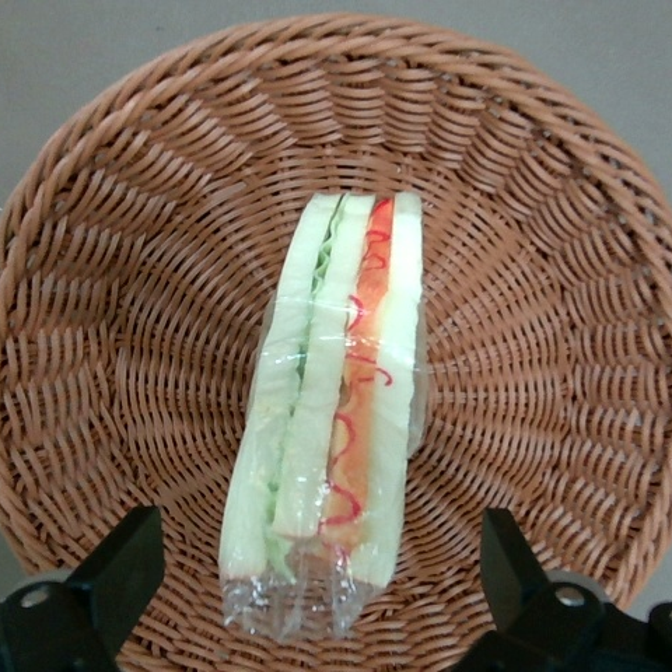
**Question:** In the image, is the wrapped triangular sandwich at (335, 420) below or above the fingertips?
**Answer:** above

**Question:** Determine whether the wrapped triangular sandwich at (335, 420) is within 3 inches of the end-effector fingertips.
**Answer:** yep

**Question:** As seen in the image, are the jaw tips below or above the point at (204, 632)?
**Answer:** above

